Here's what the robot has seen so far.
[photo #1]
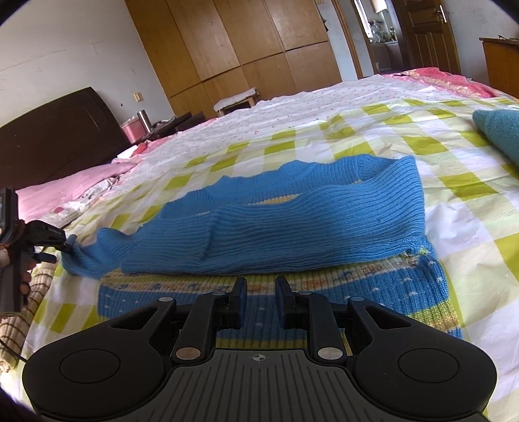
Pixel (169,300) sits 85 millimeters from the camera.
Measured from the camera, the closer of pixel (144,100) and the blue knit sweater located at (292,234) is the blue knit sweater located at (292,234).
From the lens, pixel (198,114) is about 1701 millimeters away.
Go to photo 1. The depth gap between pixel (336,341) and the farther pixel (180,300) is 135 millimeters.
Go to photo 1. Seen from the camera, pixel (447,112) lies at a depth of 332 millimeters.
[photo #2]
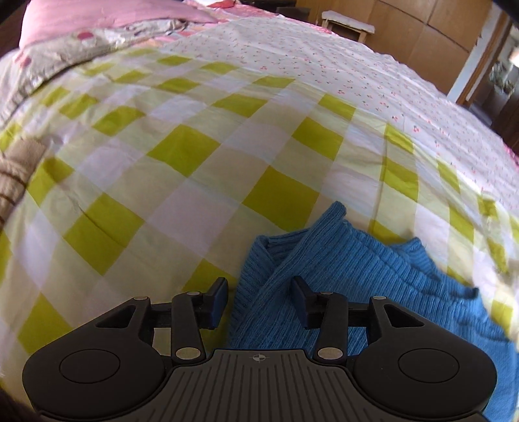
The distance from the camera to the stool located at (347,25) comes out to 1165 millimeters.
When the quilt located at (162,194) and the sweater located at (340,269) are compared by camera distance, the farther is the quilt.
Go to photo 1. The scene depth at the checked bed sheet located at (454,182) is 196 millimeters.
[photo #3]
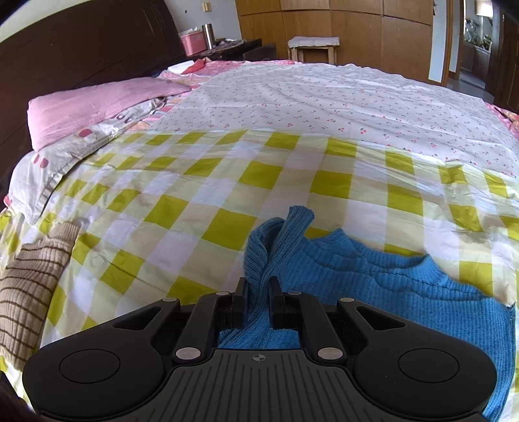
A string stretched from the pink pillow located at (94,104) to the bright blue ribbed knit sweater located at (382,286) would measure 968 millimeters.
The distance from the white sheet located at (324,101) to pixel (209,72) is 714 millimeters.
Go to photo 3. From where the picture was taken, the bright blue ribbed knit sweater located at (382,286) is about 219 millimeters away.
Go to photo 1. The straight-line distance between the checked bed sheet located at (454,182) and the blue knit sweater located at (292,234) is 189 millimeters.
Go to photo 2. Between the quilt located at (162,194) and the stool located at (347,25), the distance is 1783 millimeters.
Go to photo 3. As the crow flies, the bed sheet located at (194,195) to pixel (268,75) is 702 millimeters.
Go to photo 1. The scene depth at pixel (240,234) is 228 millimeters.
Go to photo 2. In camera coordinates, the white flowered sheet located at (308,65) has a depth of 438 millimeters.
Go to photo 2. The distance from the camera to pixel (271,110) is 284 millimeters.
